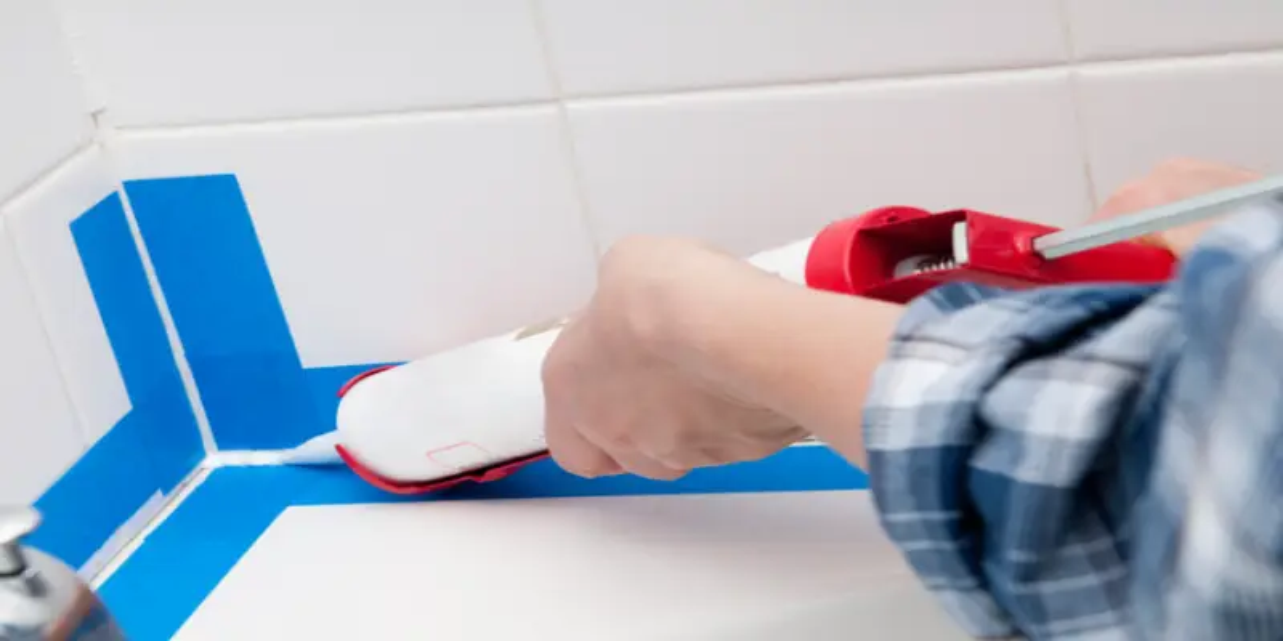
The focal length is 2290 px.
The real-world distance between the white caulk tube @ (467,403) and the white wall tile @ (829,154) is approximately 17.3 cm.
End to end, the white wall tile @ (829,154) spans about 19.0 cm.
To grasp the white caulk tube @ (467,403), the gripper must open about 4.8 cm.
